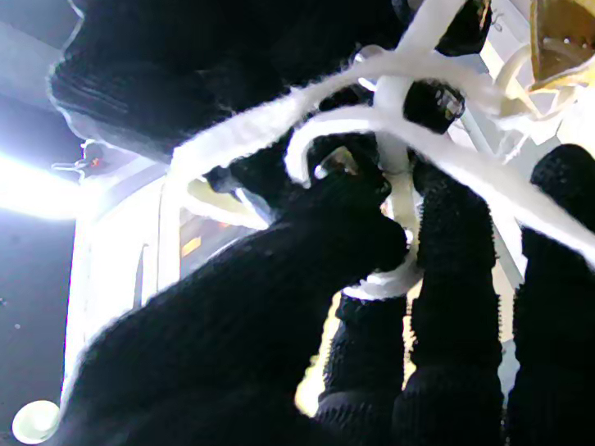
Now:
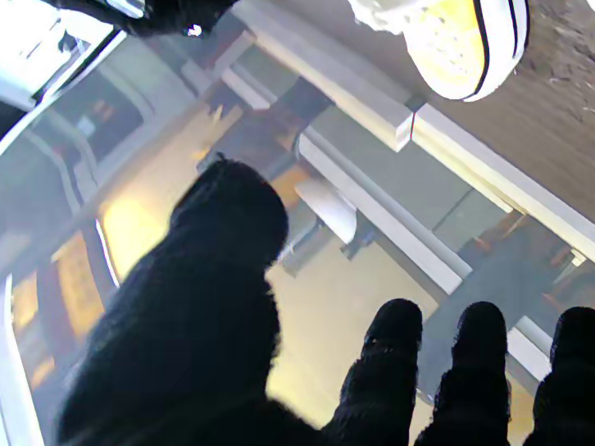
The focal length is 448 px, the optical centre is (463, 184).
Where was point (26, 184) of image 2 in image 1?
hidden
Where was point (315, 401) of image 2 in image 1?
hidden
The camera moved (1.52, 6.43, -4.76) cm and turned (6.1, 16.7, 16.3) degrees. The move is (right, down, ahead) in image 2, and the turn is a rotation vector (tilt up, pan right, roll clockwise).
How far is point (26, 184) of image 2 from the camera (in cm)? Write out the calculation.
Match in image 1: hidden, so can't triangulate
Depth by eye ≈ 86.4 cm
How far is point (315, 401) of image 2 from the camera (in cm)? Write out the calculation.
Match in image 1: hidden, so can't triangulate
Depth by eye ≈ 56.4 cm
